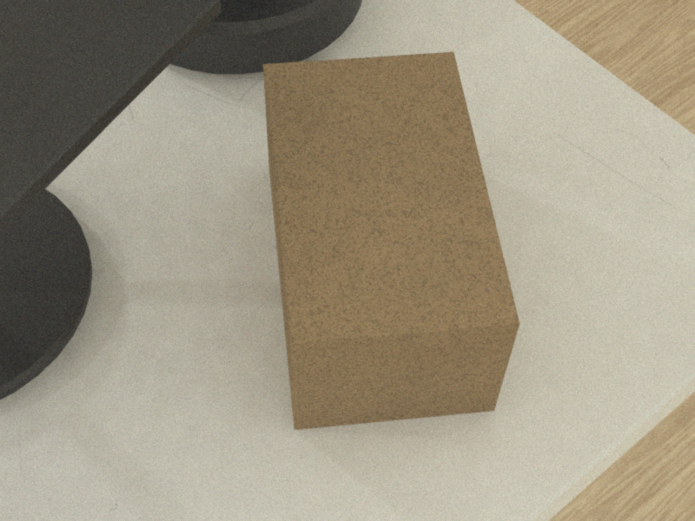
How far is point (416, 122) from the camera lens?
1.433ft

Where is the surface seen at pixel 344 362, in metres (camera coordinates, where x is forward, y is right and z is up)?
(0.392, -0.001, -0.037)

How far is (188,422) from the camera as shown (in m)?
0.43

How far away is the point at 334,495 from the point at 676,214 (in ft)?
0.69

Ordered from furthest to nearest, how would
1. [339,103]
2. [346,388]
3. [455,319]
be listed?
[339,103]
[346,388]
[455,319]

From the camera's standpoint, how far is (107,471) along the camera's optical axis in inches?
16.59

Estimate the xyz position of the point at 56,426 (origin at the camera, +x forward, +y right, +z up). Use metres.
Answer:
(0.432, -0.117, -0.067)

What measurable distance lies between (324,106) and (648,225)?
165mm

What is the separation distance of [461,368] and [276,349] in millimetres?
88

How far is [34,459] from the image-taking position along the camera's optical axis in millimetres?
424

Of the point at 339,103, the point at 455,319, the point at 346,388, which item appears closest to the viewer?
the point at 455,319

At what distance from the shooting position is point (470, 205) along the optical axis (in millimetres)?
413

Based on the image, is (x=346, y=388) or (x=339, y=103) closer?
(x=346, y=388)

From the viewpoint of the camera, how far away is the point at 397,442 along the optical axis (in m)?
0.43

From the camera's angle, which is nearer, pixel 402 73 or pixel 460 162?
pixel 460 162

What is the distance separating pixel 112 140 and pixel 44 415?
14.8 cm

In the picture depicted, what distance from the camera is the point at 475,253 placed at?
0.40 m

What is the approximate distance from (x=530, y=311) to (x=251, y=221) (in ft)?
0.43

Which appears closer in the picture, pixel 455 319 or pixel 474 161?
pixel 455 319

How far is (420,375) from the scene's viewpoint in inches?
16.02

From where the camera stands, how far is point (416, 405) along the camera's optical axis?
42.7cm

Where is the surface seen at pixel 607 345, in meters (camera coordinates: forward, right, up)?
(0.459, 0.111, -0.036)

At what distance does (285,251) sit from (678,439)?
3.961 feet
